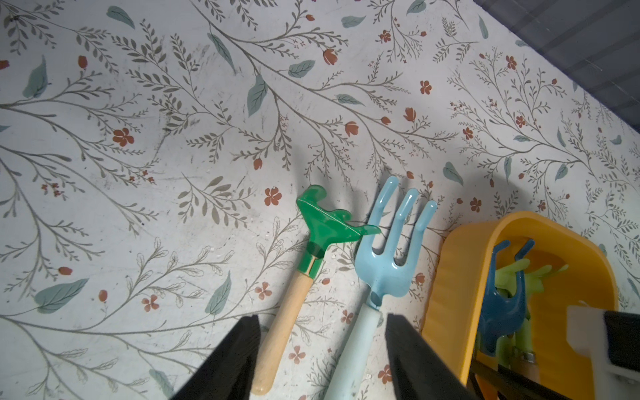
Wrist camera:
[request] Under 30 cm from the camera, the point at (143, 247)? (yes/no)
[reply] yes
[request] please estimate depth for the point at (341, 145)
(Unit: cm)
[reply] 23.0
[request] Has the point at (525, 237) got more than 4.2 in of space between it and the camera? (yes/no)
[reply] yes
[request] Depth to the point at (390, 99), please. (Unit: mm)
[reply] 249
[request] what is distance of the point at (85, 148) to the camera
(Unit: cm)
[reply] 17.6
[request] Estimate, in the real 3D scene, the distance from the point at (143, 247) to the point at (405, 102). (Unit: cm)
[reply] 28.6
